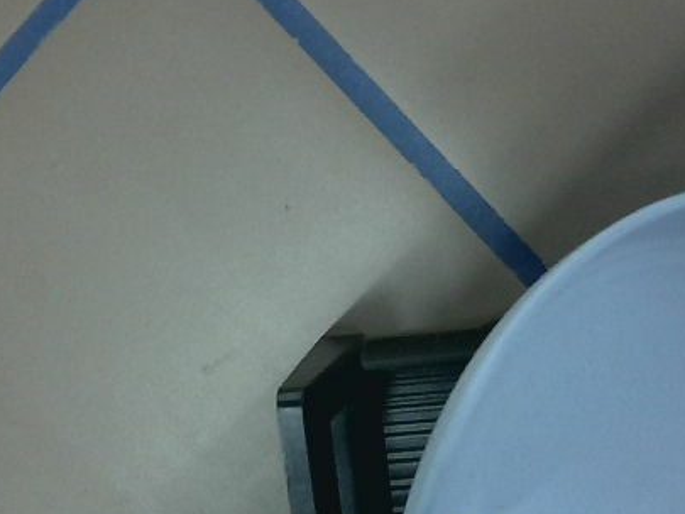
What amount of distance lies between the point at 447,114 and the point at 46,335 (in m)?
0.17

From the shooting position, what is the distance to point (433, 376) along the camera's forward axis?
24.4 centimetres

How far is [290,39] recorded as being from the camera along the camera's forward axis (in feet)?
0.87

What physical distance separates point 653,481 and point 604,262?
0.213 feet

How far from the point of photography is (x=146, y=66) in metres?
0.27

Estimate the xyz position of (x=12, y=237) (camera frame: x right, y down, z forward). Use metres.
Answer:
(-0.120, -0.007, 0.287)

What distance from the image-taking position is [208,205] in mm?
275

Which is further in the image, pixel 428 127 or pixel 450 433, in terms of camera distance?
pixel 428 127

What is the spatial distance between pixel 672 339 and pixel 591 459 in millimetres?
40

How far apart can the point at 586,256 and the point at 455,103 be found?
8.8 centimetres

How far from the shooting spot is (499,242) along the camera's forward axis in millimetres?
262

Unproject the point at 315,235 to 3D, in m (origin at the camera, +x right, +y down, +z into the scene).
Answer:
(-0.009, -0.007, 0.271)

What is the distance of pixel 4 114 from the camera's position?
28.3 cm

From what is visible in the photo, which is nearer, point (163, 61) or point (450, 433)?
point (450, 433)

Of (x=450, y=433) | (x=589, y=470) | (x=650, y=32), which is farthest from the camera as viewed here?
(x=650, y=32)

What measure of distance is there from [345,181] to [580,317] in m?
0.10

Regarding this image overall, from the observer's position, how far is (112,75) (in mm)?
276

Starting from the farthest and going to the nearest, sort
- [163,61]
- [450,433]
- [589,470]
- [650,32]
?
[163,61], [650,32], [589,470], [450,433]

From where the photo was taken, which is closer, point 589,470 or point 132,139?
point 589,470

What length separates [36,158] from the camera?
0.28m

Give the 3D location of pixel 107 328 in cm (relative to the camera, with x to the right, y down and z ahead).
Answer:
(-8.6, 2.6, 28.6)

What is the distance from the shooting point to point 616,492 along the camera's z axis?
21.1 centimetres
